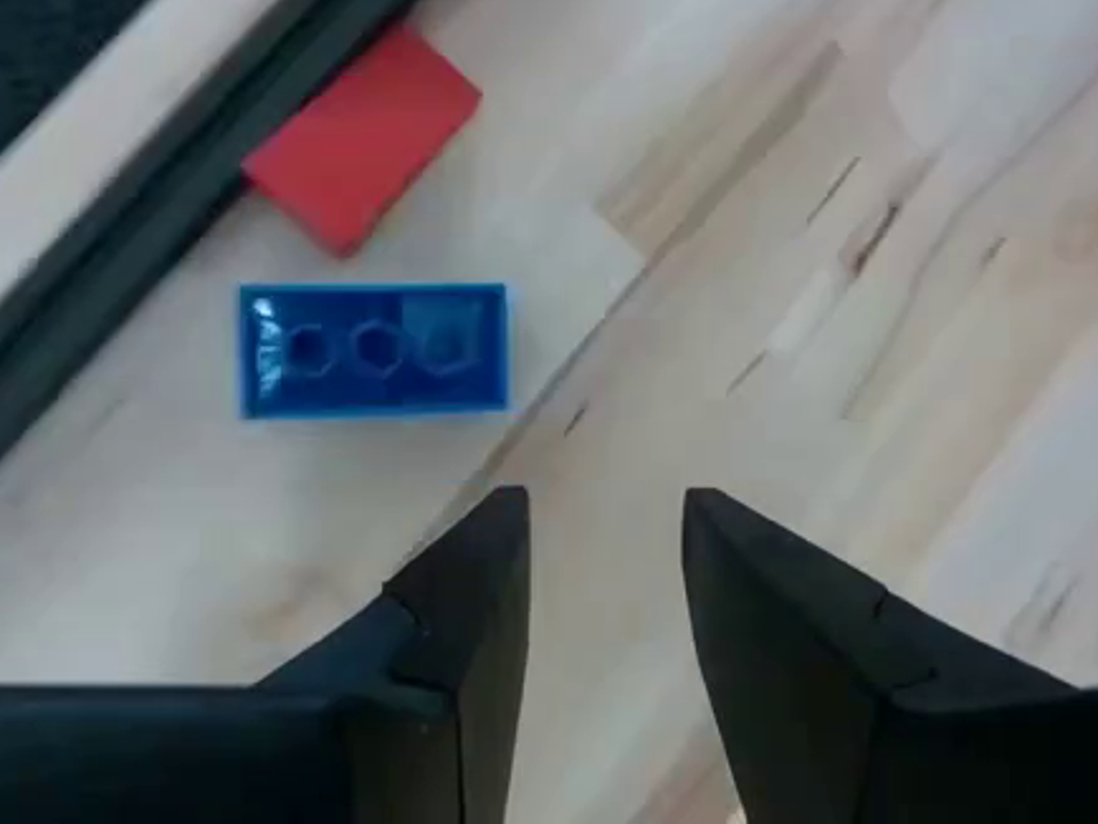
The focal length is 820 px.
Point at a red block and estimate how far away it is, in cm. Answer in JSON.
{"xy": [368, 140], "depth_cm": 20.1}
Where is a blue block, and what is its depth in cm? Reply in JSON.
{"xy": [370, 350], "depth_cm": 19.9}
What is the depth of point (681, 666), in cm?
24.5
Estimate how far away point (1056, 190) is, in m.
0.269
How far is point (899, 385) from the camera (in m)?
0.258
